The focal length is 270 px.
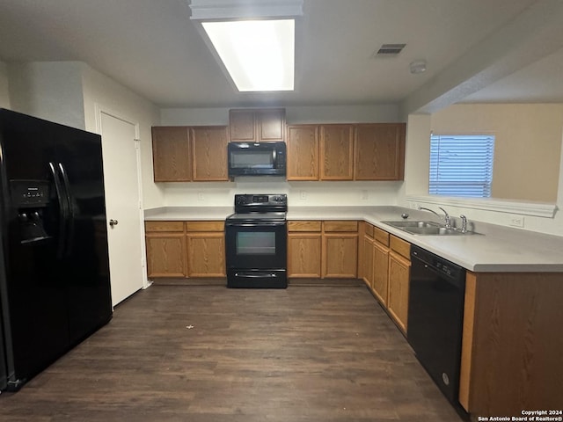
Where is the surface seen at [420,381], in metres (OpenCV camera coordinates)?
(0.91, 1.12, 1.79)

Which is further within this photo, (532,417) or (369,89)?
(369,89)

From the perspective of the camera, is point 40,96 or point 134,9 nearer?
point 134,9

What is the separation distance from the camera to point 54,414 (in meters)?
1.55

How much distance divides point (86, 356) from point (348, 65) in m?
3.23

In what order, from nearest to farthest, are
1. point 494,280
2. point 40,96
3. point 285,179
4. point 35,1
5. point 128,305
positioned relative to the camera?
point 494,280 → point 35,1 → point 40,96 → point 128,305 → point 285,179

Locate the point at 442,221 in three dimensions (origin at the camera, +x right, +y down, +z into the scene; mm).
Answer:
(1587, 100, 2699)

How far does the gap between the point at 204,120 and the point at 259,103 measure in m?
0.88

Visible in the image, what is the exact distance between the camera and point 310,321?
2.58 m

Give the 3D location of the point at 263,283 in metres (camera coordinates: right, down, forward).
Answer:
(-0.22, 0.90, 3.40)

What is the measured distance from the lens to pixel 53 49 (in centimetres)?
221

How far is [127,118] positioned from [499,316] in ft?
12.0

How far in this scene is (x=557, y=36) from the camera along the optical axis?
1582 mm

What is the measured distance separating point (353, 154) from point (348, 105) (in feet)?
2.45

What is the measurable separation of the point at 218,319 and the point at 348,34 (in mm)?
2647

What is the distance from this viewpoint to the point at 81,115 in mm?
2443

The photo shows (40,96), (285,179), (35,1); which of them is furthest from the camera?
(285,179)

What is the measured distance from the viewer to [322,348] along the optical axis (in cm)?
215

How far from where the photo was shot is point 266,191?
3.99m

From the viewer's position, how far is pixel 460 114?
4.15 metres

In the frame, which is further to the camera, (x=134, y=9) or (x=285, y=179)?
(x=285, y=179)

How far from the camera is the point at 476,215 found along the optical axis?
2.25 meters

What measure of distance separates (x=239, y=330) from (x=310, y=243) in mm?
1416
